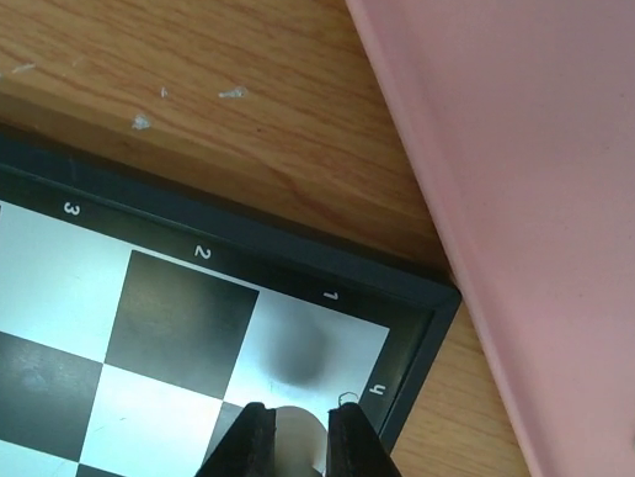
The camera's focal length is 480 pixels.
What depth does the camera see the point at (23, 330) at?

The point at (23, 330) is at a depth of 0.115 m.

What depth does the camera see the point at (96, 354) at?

The point at (96, 354) is at a depth of 0.117 m.

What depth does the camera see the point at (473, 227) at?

The point at (473, 227) is at a depth of 0.124 m.

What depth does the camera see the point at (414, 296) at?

The point at (414, 296) is at a depth of 0.116 m.

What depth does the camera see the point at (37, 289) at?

The point at (37, 289) is at a depth of 0.113 m.

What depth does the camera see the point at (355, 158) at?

The point at (355, 158) is at a depth of 0.123 m.

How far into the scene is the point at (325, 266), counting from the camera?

The point at (325, 266) appears at a camera distance of 0.114 m.

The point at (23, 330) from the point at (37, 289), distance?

The straight-line distance between the point at (23, 330) and the point at (37, 289) is 0.012 m.

